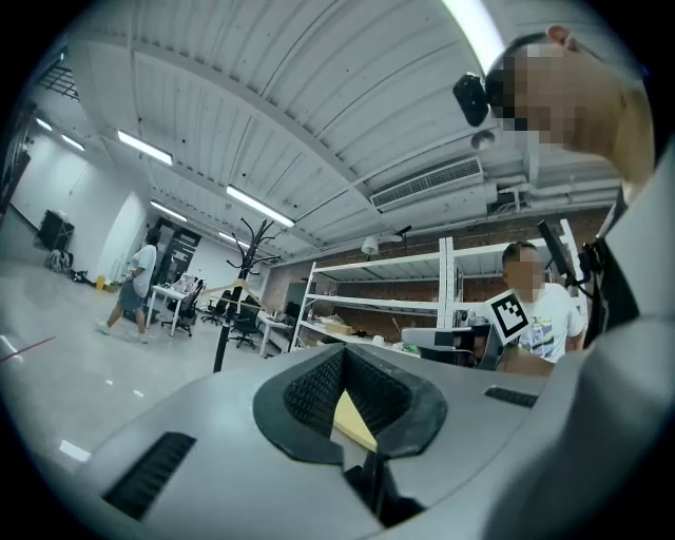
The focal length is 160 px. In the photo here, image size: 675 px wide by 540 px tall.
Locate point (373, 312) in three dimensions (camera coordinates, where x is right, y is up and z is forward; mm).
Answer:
(496, -639, 2226)

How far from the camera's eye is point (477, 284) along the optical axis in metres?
1.36

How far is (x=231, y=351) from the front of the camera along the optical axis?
256.8 cm

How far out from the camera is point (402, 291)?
6.670 feet

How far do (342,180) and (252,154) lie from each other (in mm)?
1316

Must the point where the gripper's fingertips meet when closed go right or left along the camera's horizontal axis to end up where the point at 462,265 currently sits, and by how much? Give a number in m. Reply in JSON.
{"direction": "right", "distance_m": 1.133}

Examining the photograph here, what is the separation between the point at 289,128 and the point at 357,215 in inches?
66.78

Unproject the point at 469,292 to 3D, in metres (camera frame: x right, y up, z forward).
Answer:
(1.370, -0.255, 1.396)

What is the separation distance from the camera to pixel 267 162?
1.87 meters

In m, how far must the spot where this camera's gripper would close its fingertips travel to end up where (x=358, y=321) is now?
2.40

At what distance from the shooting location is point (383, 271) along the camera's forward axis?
193.3cm

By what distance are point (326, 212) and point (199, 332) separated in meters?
3.80

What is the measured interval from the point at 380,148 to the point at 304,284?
256.4cm

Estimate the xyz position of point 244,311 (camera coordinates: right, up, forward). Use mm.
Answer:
(-2330, -1057, 3493)

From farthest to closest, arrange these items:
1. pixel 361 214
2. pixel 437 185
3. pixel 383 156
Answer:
pixel 361 214 → pixel 383 156 → pixel 437 185

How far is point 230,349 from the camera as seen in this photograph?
264.4 cm

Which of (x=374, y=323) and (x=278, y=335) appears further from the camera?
(x=278, y=335)

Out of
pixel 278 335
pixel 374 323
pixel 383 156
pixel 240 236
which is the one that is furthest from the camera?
pixel 240 236

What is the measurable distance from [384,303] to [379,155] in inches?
61.91

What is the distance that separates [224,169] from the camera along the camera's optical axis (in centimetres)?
201.6

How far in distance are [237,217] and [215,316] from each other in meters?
3.51

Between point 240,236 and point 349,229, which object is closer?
point 349,229

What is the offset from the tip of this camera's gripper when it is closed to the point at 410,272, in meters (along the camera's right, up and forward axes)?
(0.824, 0.005, 1.659)

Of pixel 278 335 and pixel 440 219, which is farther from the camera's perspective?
pixel 278 335

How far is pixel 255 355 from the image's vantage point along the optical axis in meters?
2.82

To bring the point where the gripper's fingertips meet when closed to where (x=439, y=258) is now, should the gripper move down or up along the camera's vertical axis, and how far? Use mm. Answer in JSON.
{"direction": "up", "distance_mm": 137}

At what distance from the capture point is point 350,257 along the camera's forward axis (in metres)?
3.12
